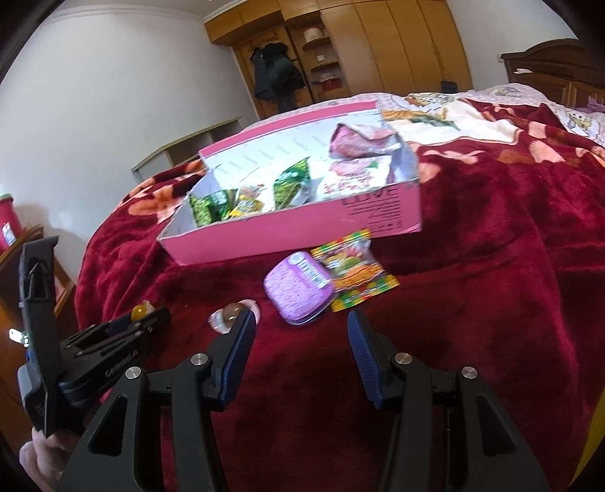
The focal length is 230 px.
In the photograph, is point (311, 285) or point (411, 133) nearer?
point (311, 285)

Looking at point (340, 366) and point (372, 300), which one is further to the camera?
point (372, 300)

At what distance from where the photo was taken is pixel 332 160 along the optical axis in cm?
26.4

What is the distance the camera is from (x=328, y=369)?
133 millimetres

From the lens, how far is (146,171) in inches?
51.30

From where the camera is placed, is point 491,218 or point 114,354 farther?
point 491,218

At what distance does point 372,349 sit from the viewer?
0.079 metres

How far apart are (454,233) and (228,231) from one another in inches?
7.93

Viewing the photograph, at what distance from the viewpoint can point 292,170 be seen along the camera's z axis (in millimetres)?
252

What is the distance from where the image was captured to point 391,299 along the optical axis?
0.154 metres

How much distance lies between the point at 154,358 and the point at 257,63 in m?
3.638

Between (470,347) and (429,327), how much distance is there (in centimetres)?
3.1

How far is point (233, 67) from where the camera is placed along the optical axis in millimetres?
2454

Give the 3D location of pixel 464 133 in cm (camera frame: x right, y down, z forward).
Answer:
(35.3, -26.5, 36.5)

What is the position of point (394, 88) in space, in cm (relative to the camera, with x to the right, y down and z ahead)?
(107.0, -194.5, 206.1)

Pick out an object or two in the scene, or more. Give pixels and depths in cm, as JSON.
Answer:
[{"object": "colourful candy packet", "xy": [357, 271], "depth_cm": 17.0}, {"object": "cup", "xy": [139, 310], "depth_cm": 18.5}, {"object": "purple tub", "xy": [299, 290], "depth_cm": 17.9}]

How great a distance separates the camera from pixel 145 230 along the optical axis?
0.379m
